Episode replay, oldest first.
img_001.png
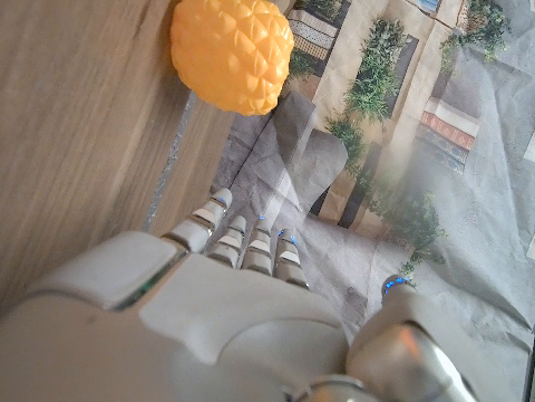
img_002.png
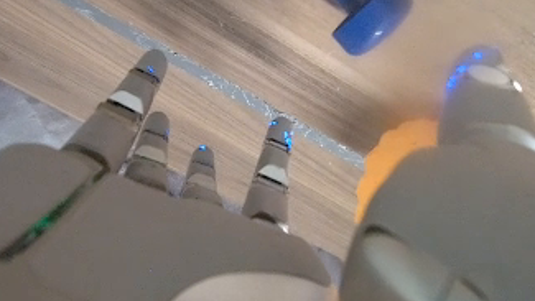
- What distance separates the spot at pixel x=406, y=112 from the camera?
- 235 millimetres.
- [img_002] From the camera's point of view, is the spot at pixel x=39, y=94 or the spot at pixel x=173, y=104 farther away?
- The spot at pixel x=39, y=94.
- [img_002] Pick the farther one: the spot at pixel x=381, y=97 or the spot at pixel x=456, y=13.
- The spot at pixel x=381, y=97.
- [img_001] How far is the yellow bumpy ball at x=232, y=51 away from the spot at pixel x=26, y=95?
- 117 millimetres.
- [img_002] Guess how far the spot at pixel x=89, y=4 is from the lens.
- 241 millimetres.
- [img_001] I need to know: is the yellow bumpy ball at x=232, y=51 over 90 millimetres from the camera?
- Yes.
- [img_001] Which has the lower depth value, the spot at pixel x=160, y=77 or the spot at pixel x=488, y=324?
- The spot at pixel x=160, y=77.
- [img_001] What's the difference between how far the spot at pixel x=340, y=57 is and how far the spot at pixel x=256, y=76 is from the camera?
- 380 millimetres.
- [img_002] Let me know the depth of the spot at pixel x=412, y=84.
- 213 millimetres.
